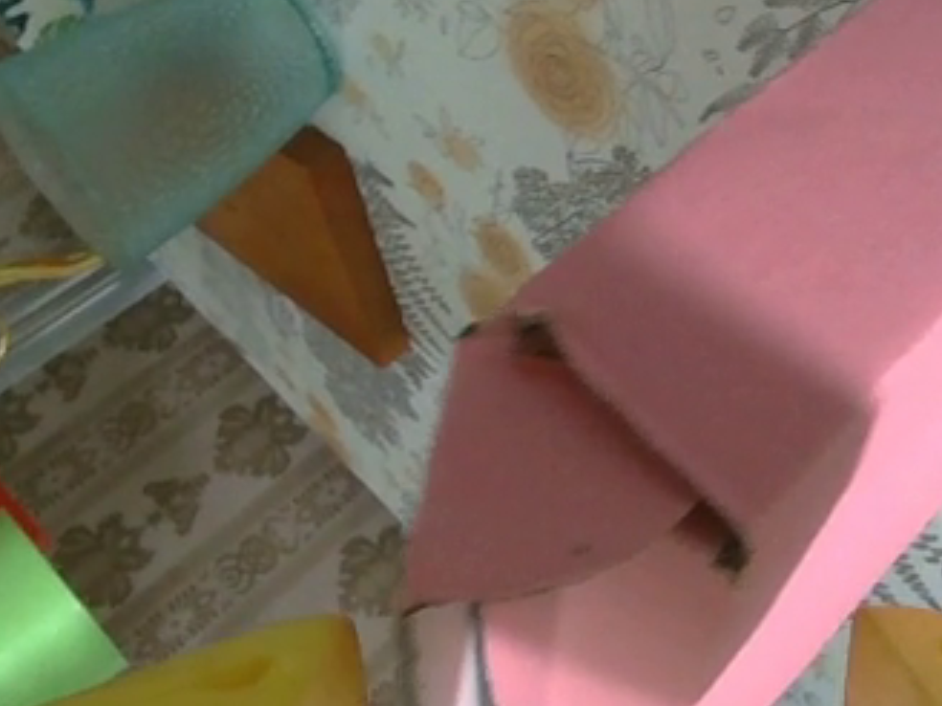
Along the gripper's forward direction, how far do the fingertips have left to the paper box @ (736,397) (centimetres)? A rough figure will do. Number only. 1
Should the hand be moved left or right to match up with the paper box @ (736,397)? right
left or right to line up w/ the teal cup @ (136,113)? left
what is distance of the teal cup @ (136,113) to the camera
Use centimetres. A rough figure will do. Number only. 34
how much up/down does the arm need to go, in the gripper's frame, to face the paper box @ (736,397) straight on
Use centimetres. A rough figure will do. 2 up
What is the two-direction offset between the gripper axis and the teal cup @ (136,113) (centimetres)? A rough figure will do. 14 left, then 4 down
